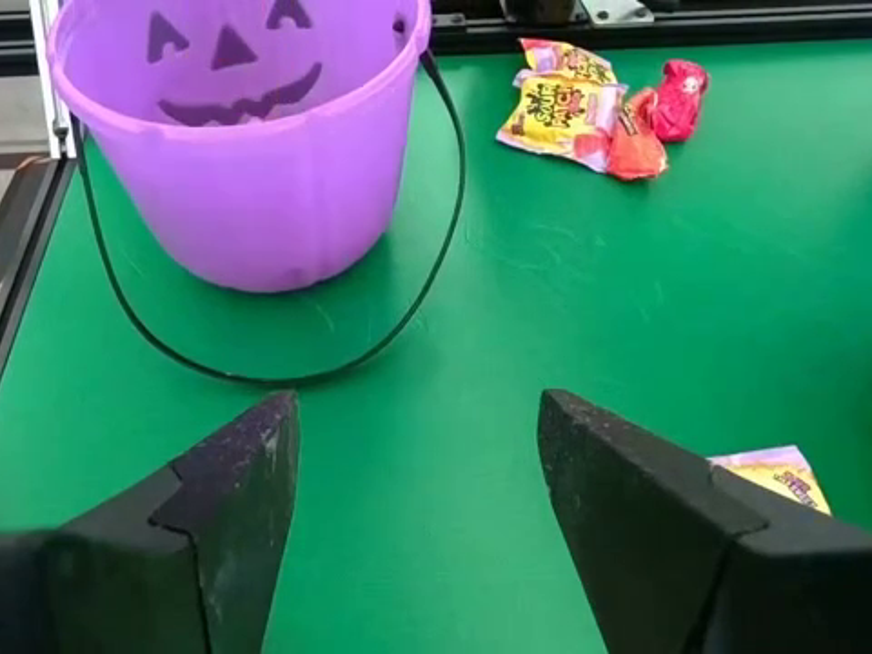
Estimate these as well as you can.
Which answer, left or right, is the true side of the gripper where the yellow candy packet at pixel column 776, row 469 sits in the camera view?
Answer: right
Which side edge of the image is the purple bucket at pixel column 240, row 97 not close to, left or right?
Answer: right
